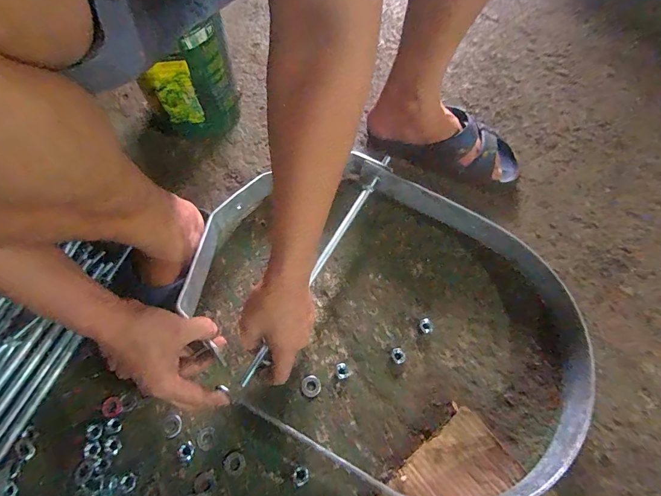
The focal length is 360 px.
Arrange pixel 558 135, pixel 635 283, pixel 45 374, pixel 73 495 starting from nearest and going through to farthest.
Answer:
1. pixel 73 495
2. pixel 45 374
3. pixel 635 283
4. pixel 558 135

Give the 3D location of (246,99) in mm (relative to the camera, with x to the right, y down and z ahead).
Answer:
(-166, -292, 705)

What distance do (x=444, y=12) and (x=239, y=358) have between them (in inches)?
19.89

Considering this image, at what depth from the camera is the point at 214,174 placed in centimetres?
62.8

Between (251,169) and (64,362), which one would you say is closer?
(64,362)

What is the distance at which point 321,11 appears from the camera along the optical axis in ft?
0.827

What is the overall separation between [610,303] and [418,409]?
0.348 m

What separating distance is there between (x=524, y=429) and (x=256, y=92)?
0.731 meters

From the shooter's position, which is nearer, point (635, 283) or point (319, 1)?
point (319, 1)

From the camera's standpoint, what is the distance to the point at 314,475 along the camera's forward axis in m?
0.436

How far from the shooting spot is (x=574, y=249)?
0.596m

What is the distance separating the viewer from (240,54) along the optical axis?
752mm

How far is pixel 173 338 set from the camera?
1.207ft

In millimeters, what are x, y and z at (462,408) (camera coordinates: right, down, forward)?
(167, 204, 462)

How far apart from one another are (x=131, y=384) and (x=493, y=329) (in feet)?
1.648

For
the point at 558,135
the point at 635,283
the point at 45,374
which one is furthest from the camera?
the point at 558,135

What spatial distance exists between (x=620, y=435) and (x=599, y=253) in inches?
10.57

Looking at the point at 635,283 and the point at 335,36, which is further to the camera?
the point at 635,283

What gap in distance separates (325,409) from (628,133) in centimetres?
75.6

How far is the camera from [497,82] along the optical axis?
2.470 ft

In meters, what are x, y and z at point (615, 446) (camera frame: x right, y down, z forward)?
(0.369, 0.256, 0.476)

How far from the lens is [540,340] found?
1.705 feet

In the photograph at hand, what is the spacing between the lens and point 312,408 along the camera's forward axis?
1.535ft
